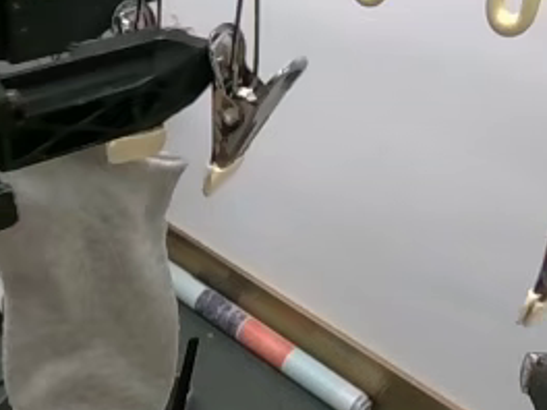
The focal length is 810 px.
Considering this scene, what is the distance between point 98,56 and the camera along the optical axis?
8.27 inches

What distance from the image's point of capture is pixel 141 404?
37.2 cm

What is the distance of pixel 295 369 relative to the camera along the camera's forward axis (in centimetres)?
132.3

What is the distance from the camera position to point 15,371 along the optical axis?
338 mm

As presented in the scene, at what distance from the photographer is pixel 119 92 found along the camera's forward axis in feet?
0.69

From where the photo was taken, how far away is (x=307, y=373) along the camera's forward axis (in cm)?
131.1

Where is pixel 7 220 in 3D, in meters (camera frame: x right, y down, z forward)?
(-0.070, 0.004, 0.206)

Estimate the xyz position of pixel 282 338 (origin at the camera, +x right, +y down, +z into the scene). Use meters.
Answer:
(0.015, 0.232, 1.384)

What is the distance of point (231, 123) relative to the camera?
0.24 metres

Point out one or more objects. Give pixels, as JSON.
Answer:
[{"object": "grey sock", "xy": [85, 307]}]

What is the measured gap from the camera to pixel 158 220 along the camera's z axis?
1.002 ft
